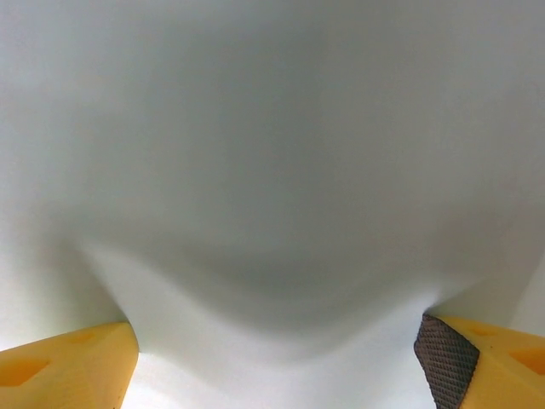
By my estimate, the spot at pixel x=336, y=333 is 9.2 centimeters from the camera.
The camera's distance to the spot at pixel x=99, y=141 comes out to 6.2 centimeters.
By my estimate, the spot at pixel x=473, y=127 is 6.1 centimeters from the camera.
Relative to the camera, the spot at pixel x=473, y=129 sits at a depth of 6.1 centimeters.
